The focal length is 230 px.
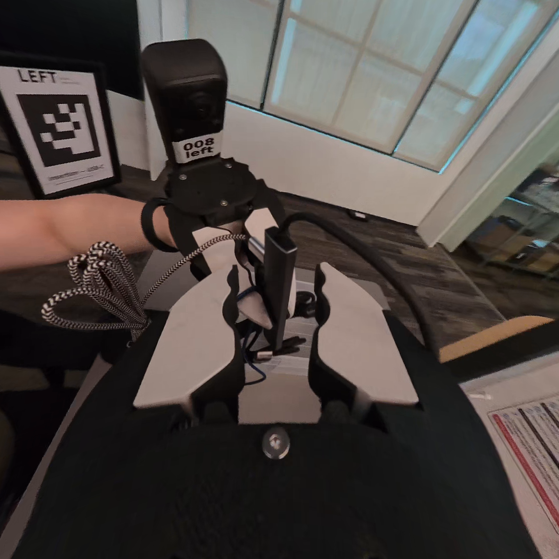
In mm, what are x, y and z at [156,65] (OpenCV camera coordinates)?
(-64, -110, 121)

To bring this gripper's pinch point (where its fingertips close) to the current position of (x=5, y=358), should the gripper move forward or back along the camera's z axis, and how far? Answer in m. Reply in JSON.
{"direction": "forward", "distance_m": 0.345}

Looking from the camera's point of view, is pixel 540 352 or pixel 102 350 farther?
pixel 102 350

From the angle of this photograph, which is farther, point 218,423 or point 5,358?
point 5,358

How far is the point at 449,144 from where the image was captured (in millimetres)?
2689

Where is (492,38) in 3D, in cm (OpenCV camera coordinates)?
(191.7, -216.3, 210.9)

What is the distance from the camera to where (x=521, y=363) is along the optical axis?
345 mm

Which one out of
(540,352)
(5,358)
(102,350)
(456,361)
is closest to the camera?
(540,352)

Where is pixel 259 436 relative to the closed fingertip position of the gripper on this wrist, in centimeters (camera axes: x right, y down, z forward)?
(-0.3, 4.2, -9.4)

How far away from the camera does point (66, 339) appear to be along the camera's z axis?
1.779 ft

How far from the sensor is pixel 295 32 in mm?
2009

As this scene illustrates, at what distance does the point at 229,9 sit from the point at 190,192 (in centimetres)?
272.9

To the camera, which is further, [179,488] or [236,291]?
[236,291]

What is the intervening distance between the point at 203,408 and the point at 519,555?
68 millimetres

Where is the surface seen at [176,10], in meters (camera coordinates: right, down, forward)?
(-0.800, -2.087, 1.823)

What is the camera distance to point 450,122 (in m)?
2.542

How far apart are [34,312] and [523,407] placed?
5.743 feet

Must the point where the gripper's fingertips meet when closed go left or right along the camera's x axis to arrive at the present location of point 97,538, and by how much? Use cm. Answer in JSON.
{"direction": "left", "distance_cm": 2.9}

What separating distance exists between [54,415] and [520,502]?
2.538 ft

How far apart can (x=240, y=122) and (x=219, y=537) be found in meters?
2.855

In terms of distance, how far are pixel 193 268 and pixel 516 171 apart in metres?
3.735

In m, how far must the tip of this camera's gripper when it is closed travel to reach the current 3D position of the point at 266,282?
0.014

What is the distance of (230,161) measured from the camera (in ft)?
0.683

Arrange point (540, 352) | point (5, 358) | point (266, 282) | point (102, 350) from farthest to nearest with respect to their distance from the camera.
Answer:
point (5, 358) > point (102, 350) > point (540, 352) > point (266, 282)

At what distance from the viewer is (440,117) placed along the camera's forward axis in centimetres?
250.5

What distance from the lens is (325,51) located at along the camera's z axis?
6.903 ft

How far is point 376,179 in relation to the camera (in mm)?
2854
